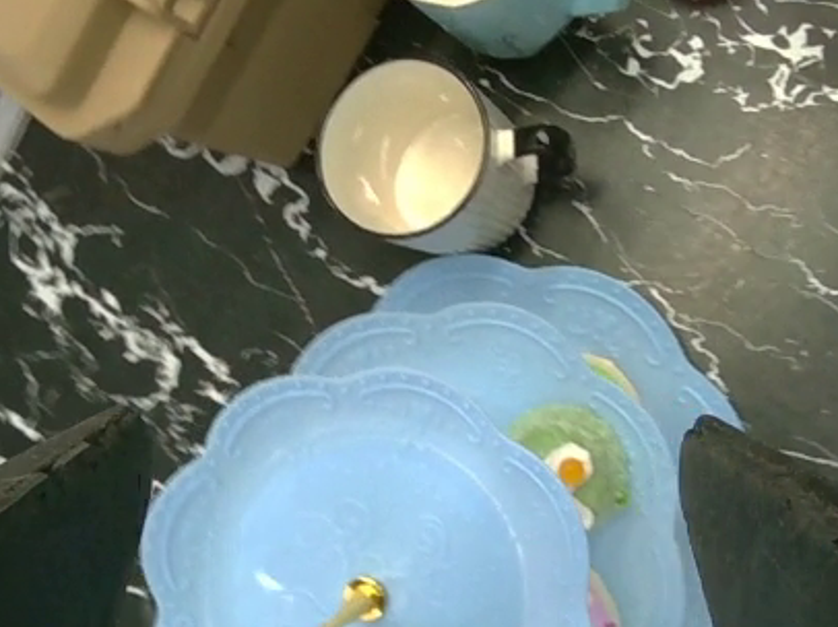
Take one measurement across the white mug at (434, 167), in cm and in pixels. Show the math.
Actual size ≈ 8.0 cm
Endpoints: (394, 243), (476, 90)
Size in the image = √((476 - 394)² + (243 - 90)²) = 174 px
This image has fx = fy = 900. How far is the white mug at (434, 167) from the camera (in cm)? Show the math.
Distance = focal length × actual size / size in the image = 900 × 8.0 / 174 = 41.4 cm
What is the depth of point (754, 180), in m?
0.45
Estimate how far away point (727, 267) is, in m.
0.46
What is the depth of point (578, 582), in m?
0.27
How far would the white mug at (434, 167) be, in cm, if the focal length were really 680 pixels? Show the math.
Distance = focal length × actual size / size in the image = 680 × 8.0 / 174 = 31.3 cm
